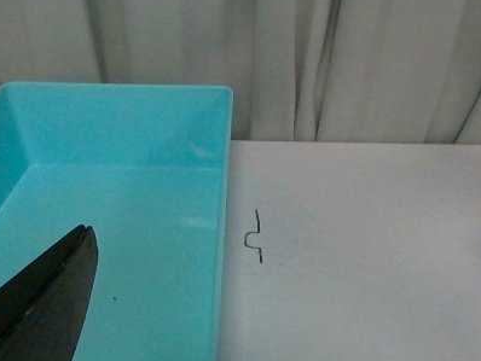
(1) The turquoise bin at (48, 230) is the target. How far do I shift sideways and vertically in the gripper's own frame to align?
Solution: left 7.6 inches, down 9.8 inches
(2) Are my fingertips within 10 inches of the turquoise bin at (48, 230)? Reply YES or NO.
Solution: NO
